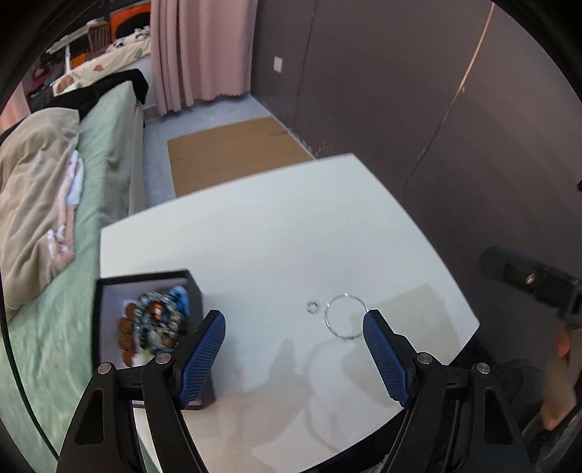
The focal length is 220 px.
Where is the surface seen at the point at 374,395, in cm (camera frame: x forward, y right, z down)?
(18.8, 8.5, 14.8)

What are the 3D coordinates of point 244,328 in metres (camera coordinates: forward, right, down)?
(0.213, -0.049, 0.076)

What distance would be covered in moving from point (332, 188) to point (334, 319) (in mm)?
194

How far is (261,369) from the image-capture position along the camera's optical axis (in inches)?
7.65

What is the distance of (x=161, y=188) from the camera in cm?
86.3

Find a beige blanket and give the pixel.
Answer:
[33, 204]

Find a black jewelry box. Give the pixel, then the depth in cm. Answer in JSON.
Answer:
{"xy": [109, 291], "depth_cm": 16.6}

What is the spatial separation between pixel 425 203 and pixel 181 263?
2.267 feet

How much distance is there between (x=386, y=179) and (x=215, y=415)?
0.81m

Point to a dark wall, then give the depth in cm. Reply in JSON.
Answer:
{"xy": [437, 109], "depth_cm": 43.3}

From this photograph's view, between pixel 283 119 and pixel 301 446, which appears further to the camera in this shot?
pixel 283 119

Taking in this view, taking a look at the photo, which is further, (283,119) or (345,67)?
(283,119)

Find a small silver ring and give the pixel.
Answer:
(312, 306)

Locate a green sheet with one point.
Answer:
[109, 146]

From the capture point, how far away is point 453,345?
0.22 metres

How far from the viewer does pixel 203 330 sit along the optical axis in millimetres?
90

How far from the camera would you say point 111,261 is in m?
0.22

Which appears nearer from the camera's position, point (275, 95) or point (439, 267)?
point (439, 267)

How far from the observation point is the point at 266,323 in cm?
21.9

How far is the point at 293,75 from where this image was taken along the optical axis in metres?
0.91

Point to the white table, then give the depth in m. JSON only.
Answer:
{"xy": [276, 237], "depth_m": 0.272}

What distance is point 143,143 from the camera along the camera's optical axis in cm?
102.5

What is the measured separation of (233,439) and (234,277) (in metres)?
0.17
